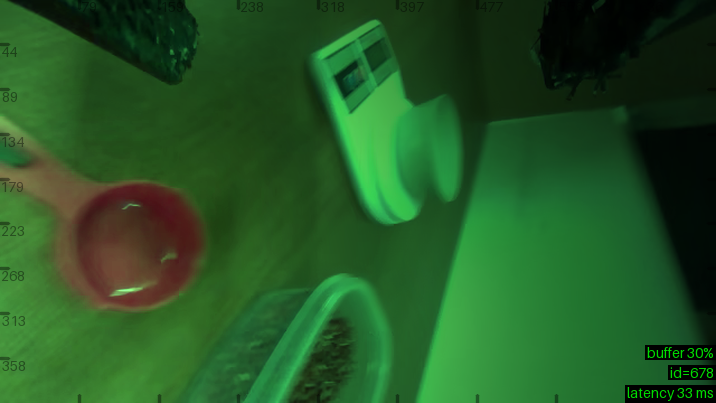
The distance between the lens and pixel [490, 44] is 107.0 centimeters.
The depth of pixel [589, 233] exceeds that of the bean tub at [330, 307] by 52.6 centimeters.
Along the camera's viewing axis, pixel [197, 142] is 22.2 centimeters out.
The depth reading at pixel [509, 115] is 119.1 centimeters.
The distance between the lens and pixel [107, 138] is 17.7 centimeters.
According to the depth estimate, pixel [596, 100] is 106.5 centimeters from the camera.
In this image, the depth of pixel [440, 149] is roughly 46.1 centimeters.
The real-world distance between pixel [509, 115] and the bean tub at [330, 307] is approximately 115.2 centimeters.
